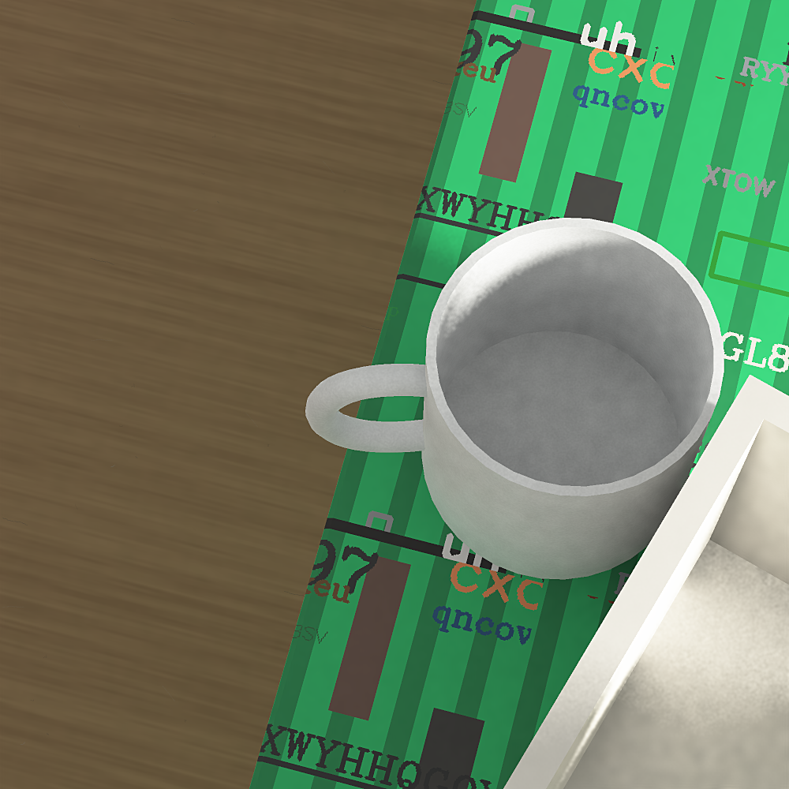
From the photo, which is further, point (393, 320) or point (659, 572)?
point (393, 320)

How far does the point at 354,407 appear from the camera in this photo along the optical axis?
148.9 centimetres

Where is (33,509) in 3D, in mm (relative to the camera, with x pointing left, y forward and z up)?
(224, 1465, -71)

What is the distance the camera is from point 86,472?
4.834ft

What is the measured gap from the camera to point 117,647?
1435 millimetres

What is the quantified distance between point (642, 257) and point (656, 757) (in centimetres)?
15.7

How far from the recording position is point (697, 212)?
0.807 meters

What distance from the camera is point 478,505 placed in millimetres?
719

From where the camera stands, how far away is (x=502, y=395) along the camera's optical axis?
30.71 inches

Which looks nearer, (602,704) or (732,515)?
(602,704)

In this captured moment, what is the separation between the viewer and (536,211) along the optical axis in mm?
807

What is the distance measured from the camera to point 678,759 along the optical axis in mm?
738

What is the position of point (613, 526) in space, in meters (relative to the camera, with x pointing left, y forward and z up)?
(-0.066, 0.715, -0.040)

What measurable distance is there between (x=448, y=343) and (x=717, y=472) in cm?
12.2

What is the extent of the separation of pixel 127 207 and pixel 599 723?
2.866ft

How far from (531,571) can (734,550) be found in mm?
66

